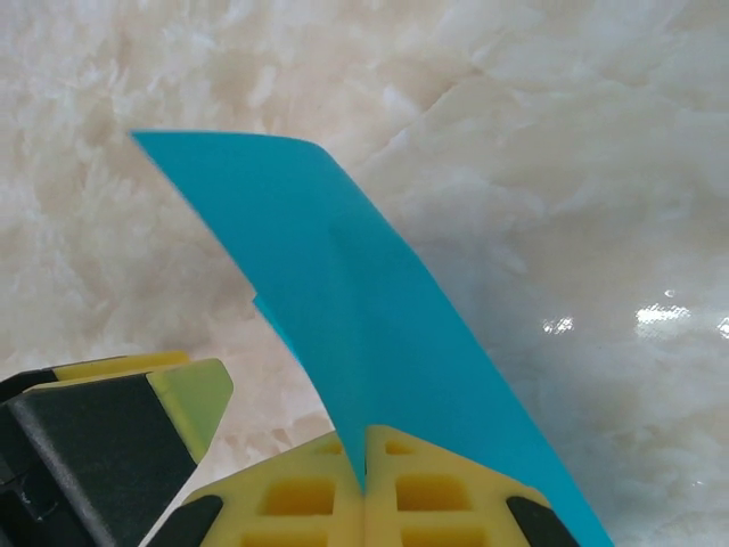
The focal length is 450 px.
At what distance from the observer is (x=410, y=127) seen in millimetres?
219

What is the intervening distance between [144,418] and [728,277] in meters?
0.204

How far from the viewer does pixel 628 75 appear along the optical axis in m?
0.178

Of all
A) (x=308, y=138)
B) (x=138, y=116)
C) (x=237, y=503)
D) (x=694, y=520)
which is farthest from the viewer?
(x=138, y=116)

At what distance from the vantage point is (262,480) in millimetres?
68

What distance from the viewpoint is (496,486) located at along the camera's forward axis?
6.5 cm

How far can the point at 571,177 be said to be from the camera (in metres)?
0.187

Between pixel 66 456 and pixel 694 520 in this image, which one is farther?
pixel 694 520

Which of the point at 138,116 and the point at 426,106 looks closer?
the point at 426,106

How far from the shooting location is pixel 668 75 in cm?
17.2

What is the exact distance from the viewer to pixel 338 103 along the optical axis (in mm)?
236

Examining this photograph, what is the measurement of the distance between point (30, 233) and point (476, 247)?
1.173 ft

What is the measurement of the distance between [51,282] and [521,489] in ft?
1.267

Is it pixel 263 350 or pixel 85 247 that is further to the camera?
pixel 85 247

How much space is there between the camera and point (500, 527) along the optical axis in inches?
2.21

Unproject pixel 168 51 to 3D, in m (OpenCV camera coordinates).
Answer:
(-0.131, -0.150, 0.294)

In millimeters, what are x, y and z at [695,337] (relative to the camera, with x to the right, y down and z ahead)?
(124, 22, 167)

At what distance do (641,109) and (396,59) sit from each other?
11.3cm

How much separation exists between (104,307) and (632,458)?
32.7 cm

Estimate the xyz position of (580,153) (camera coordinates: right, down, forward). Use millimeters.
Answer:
(90, -52, 185)

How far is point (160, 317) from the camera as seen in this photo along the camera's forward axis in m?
0.291

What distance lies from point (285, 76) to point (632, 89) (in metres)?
0.174

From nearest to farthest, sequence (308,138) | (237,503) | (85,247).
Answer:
1. (237,503)
2. (308,138)
3. (85,247)
